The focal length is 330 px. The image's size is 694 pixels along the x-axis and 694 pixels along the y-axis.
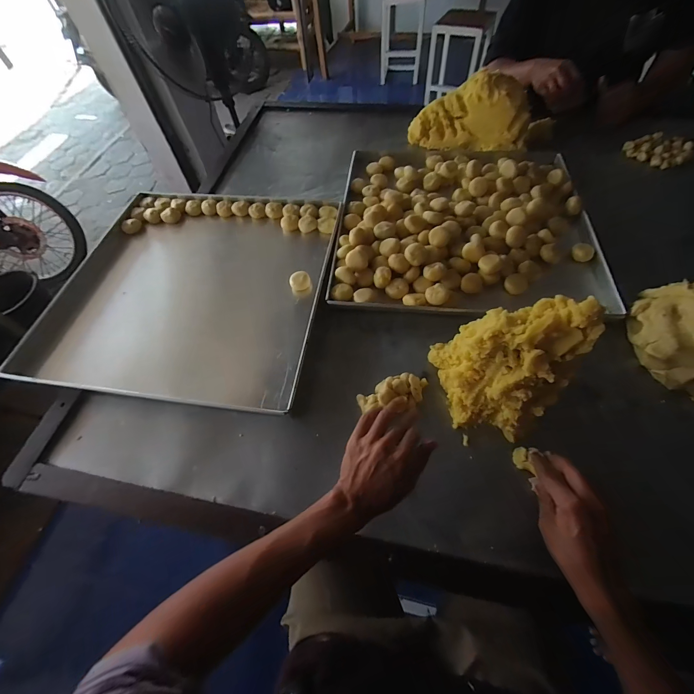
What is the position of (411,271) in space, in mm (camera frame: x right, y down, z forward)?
(123, -143, 620)

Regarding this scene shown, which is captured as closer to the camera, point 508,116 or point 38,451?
point 38,451

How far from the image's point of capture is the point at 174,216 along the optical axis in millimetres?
767

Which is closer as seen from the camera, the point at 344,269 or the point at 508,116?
the point at 344,269

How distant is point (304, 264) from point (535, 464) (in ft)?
1.962

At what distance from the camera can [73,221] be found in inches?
70.91

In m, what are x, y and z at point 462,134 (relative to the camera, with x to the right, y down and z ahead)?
(0.300, -0.553, 0.849)

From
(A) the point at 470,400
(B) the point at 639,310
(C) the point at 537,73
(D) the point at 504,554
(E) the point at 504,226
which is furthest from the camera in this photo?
(C) the point at 537,73

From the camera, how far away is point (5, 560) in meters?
1.272

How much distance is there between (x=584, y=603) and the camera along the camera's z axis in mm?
339

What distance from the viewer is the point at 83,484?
1.554 feet

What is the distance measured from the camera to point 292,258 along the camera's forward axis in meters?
0.781

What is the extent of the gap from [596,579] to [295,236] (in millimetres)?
743

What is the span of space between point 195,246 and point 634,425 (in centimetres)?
93.4

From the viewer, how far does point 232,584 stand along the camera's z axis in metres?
0.303

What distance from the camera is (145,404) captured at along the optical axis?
0.548 m

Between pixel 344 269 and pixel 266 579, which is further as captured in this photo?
pixel 344 269

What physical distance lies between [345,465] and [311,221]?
1.751ft

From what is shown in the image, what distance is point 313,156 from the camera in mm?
926

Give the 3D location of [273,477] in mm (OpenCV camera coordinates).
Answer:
(-107, 189, 471)

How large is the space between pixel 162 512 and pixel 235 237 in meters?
0.609

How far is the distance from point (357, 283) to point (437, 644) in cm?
57.5

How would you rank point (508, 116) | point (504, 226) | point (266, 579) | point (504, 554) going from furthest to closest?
point (508, 116) > point (504, 226) > point (504, 554) > point (266, 579)
